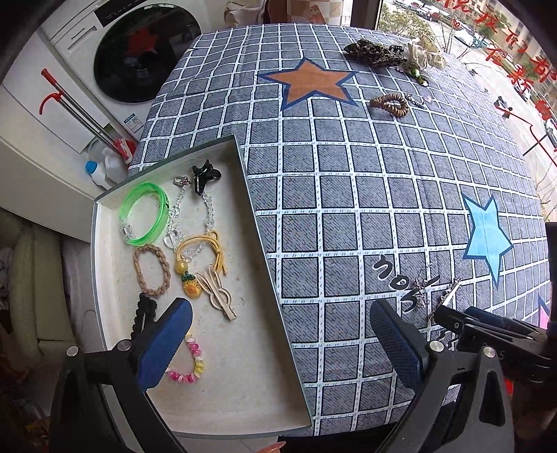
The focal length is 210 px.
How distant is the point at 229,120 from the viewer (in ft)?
0.820

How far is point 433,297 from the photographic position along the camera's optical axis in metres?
0.180

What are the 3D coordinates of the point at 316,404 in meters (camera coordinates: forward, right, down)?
(0.165, 0.035, 0.166)

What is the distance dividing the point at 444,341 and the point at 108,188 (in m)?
1.258

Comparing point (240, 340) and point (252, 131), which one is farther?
point (252, 131)

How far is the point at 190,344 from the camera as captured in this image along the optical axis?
0.180 meters

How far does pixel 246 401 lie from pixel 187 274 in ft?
0.464

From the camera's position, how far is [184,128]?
0.260m

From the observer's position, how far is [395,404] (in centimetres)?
15.4

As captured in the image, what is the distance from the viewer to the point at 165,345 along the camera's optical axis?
0.078 meters

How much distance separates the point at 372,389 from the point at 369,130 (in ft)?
0.986

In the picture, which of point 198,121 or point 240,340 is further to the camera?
point 198,121

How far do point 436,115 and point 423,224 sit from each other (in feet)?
0.682

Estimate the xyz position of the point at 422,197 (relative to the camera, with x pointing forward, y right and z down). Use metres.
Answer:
(0.207, 0.165, -0.047)

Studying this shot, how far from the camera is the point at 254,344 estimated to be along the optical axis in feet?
0.598

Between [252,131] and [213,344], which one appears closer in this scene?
[213,344]

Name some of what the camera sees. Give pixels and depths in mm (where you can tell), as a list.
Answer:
- leopard scrunchie (374, 52)
- braided tan tie (150, 270)
- pink bead bracelet (189, 370)
- rabbit clip (217, 290): 190 mm
- brown coil tie (390, 103)
- shallow white tray (243, 393): 170 mm

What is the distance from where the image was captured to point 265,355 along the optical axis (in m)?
0.179
